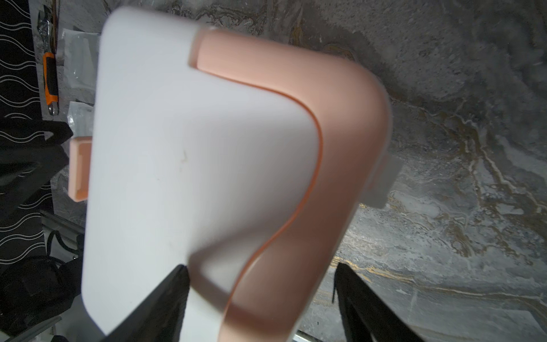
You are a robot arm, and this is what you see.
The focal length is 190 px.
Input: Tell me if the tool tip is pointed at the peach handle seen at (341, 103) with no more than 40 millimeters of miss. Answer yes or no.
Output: No
